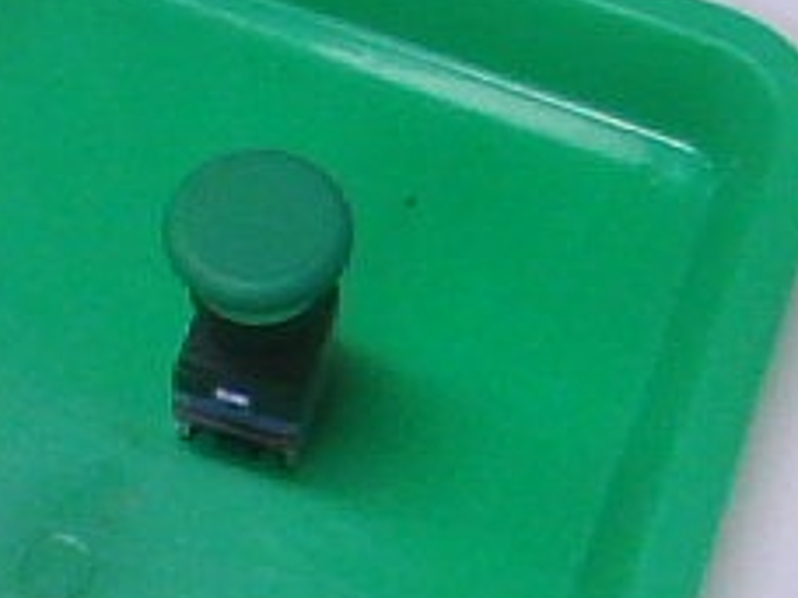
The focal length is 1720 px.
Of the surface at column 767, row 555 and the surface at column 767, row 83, the surface at column 767, row 83 is higher.
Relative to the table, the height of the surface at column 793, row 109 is 0.027 metres.
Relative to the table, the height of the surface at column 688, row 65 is 0.023 metres.
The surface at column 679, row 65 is 0.022 metres above the table.
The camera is 0.361 metres above the table.
